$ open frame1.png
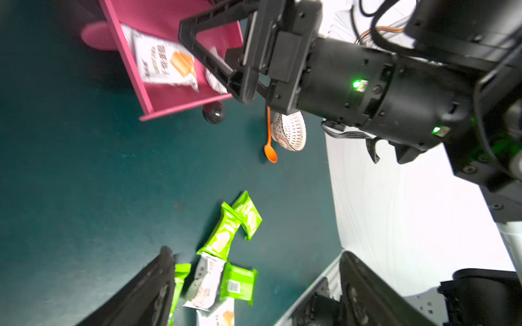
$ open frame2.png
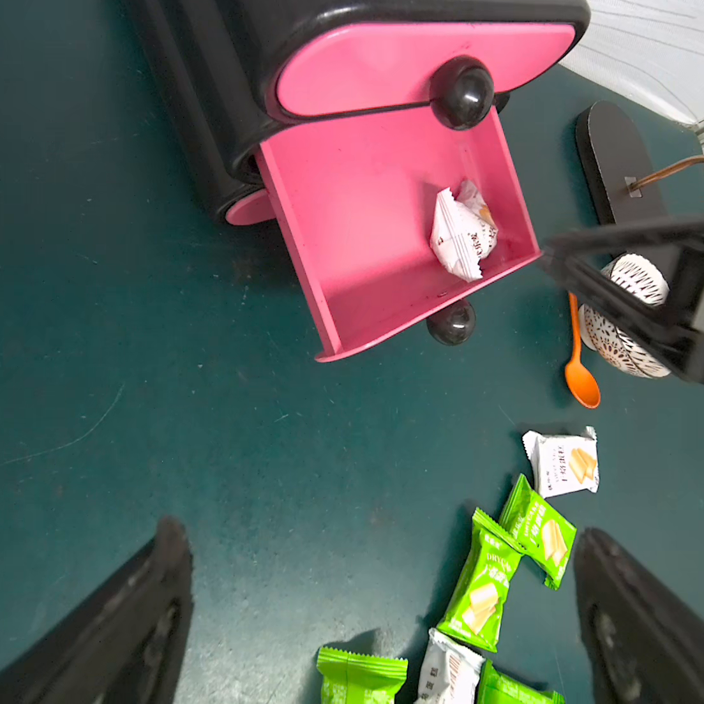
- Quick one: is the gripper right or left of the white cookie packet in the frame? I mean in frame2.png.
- left
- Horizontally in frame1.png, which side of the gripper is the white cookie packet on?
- left
